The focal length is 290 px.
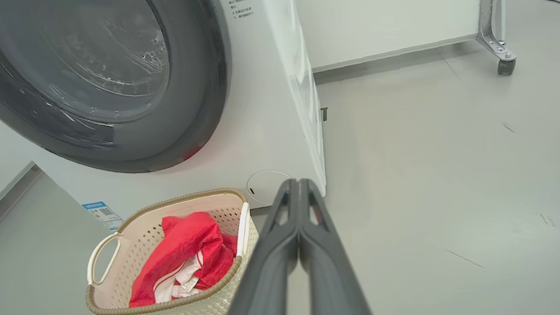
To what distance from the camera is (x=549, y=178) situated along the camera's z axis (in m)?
0.54

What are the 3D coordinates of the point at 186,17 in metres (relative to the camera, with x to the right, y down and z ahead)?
(-0.119, -0.179, 0.371)

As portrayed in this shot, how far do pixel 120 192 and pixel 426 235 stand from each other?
644 millimetres

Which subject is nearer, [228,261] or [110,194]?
[228,261]

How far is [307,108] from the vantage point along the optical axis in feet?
1.89

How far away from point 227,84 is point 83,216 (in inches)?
29.83

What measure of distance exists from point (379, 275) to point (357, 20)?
2.600 ft

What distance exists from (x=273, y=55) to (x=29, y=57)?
0.42 meters

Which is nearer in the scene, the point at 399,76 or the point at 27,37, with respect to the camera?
the point at 27,37

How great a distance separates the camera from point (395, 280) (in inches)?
19.03

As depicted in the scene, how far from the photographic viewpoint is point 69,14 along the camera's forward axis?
0.45 meters

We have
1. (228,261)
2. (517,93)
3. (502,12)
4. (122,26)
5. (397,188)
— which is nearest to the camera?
(122,26)

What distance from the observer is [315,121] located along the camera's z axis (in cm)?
67.7

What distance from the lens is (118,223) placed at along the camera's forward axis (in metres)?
0.73

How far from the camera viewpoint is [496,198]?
545 millimetres

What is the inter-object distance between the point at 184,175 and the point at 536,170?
0.72 metres

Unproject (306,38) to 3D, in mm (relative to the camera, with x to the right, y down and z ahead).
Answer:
(92, -411, 1002)

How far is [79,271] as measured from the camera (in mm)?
720

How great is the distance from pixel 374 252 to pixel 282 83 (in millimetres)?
348

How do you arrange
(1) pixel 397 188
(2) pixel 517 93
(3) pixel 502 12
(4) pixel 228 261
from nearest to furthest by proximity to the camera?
(4) pixel 228 261 → (1) pixel 397 188 → (2) pixel 517 93 → (3) pixel 502 12

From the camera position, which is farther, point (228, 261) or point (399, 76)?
point (399, 76)

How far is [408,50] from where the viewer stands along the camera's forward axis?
38.92 inches

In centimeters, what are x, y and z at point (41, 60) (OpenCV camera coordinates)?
(-41.4, -16.9, 50.0)
